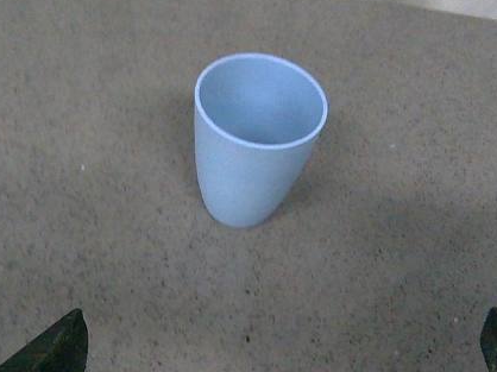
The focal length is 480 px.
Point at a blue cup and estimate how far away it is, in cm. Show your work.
Position in the image: (260, 106)
Endpoints: (261, 54), (261, 220)
Span in the image = 220 − 54 = 166 px
Actual span ≈ 11.1 cm
Depth = focal length × actual span / span in the image = 480 × 11.1 / 166 = 32.1 cm
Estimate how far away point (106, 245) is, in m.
0.33
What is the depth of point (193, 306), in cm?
31.3
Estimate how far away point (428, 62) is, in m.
0.50
